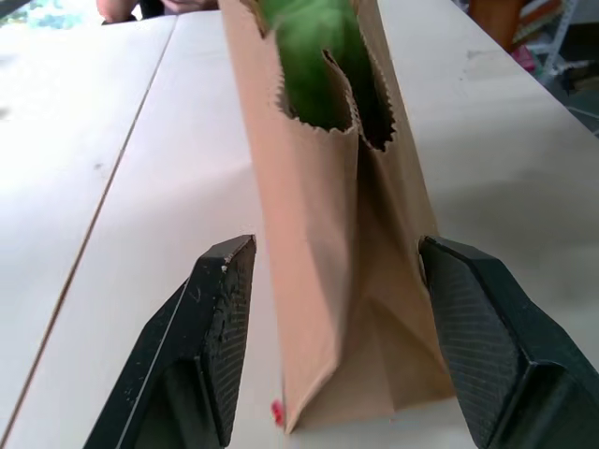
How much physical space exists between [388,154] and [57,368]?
204mm

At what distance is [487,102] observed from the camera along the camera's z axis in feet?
1.042

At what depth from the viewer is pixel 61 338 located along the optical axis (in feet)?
0.659

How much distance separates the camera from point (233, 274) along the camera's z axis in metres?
0.079

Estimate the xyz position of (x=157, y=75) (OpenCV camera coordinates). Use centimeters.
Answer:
(-15.4, -16.3, 40.0)

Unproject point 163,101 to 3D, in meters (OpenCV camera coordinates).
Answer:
(-0.133, -0.121, 0.361)

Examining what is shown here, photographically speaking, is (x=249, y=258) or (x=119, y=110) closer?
(x=249, y=258)

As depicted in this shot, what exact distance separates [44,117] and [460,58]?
41.9 centimetres

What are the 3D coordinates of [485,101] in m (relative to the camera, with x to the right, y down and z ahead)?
(0.162, -0.107, 0.319)

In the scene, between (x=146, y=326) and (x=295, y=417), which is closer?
(x=146, y=326)

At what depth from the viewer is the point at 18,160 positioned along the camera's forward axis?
0.315 metres

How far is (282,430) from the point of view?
0.152m

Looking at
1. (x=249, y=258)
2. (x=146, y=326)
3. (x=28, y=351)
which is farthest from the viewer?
(x=28, y=351)

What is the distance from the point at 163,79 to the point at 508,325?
1.353ft

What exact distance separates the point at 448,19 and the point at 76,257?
457 mm

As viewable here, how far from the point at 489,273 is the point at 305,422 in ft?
0.358

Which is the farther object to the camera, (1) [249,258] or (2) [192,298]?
(1) [249,258]

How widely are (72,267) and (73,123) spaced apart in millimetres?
182

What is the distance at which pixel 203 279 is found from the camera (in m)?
0.073

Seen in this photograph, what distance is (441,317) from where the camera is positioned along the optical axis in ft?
0.287

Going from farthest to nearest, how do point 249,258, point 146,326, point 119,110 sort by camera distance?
point 119,110 → point 249,258 → point 146,326

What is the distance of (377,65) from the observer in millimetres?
82

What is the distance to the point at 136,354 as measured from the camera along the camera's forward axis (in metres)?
0.061
